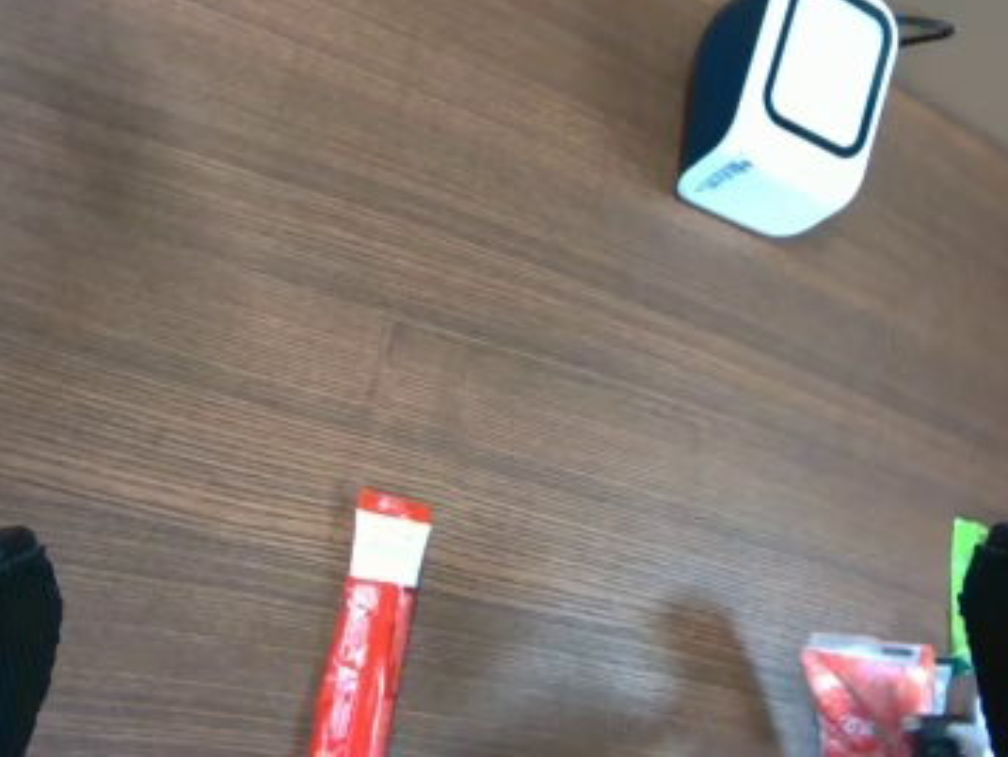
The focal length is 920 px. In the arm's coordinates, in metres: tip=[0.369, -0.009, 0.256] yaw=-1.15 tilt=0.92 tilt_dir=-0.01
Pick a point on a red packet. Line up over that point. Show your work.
Red packet: pixel (354, 713)
Going straight down, the gripper lands at: (138, 579)
Gap right in the picture ~ 0.082 m
Gap up in the picture ~ -0.047 m
Picture right, in the arm's axes = (cos(yaw), sin(yaw)) = (cos(-1.15), sin(-1.15)) = (0.408, -0.913)
Picture up, in the arm's axes = (-sin(yaw), cos(yaw)) = (0.913, 0.408)
Move = gap right * picture right + gap up * picture up = 0.082 * (0.408, -0.913) + (-0.047) * (0.913, 0.408) = (-0.009, -0.094) m
Goal = tip + move = (0.369, -0.009) + (-0.009, -0.094) = (0.360, -0.103) m
Length of the move = sqrt((-0.009)**2 + (-0.094)**2) = 0.094 m
Lined up already (within 0.02 m)? 0.094 >= 0.02, so no
